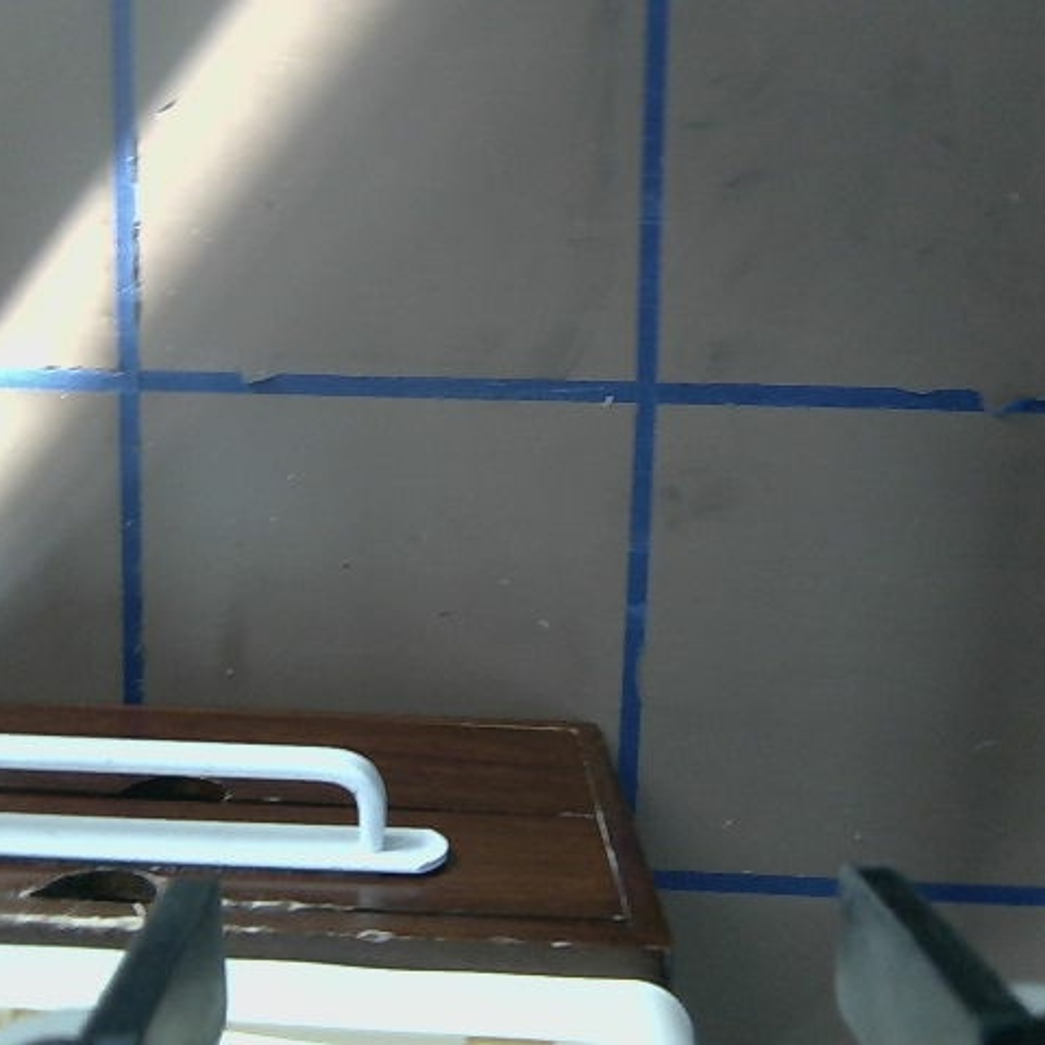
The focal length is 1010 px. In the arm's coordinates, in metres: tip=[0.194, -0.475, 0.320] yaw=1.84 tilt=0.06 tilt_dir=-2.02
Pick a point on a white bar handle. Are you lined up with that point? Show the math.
White bar handle: pixel (340, 767)
Going straight down, the gripper lands at: (509, 602)
Gap right in the picture ≈ -0.056 m
Gap up in the picture ≈ -0.030 m
Picture right, in the arm's axes = (cos(yaw), sin(yaw)) = (cos(1.84), sin(1.84)) = (-0.266, 0.964)
Picture up, in the arm's axes = (-sin(yaw), cos(yaw)) = (-0.964, -0.266)
Move = gap right · picture right + gap up · picture up = -0.056 · (-0.266, 0.964) + (-0.030) · (-0.964, -0.266) = (0.044, -0.046) m
New position = tip + move = (0.194, -0.475) + (0.044, -0.046) = (0.238, -0.521) m
Distance to move = √(0.044² + (-0.046)²) = 0.064 m
Lined up (within 0.02 m)? 0.064 ≥ 0.02, so no
